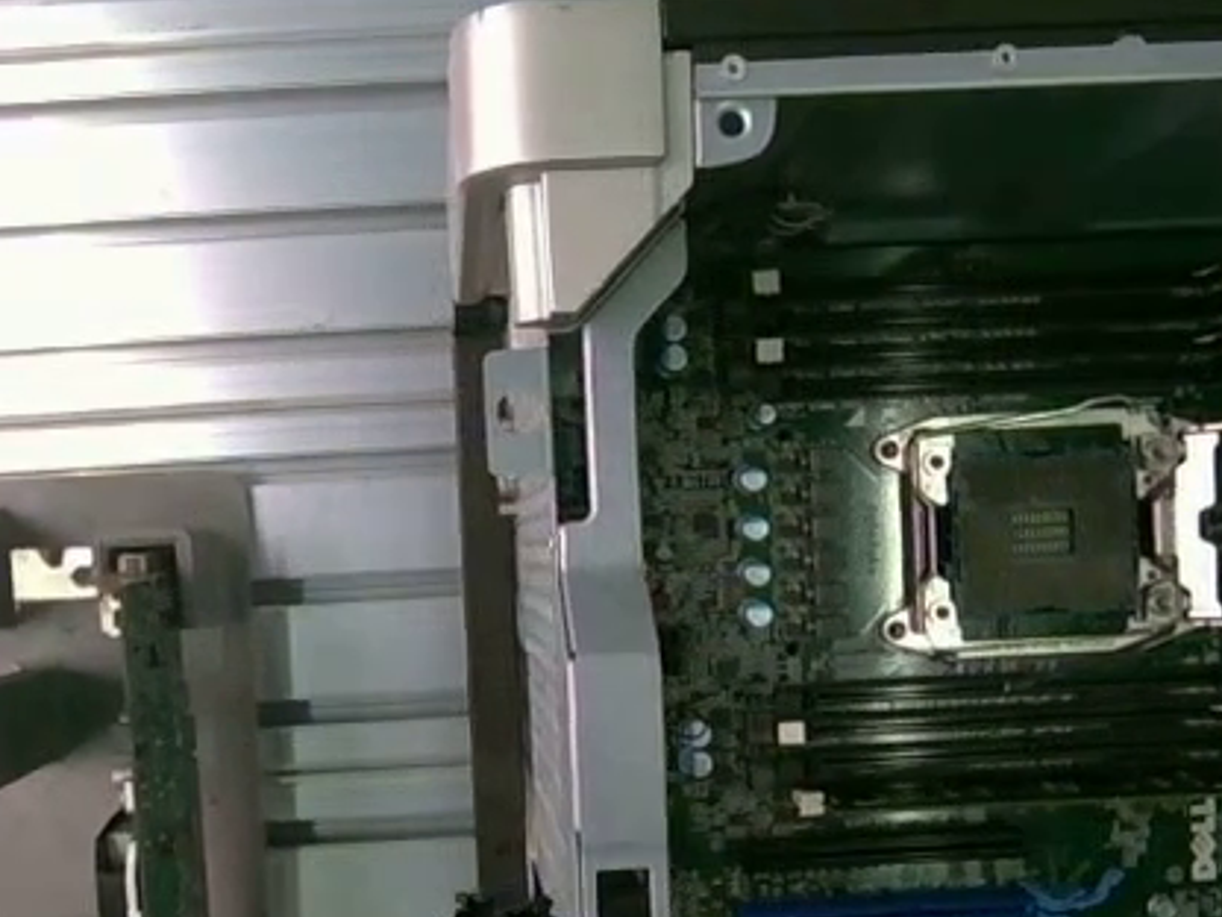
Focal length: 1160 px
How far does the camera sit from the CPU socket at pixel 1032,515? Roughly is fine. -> The depth is 36 cm.
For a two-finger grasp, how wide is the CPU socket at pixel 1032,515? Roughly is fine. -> Around 8 cm across.
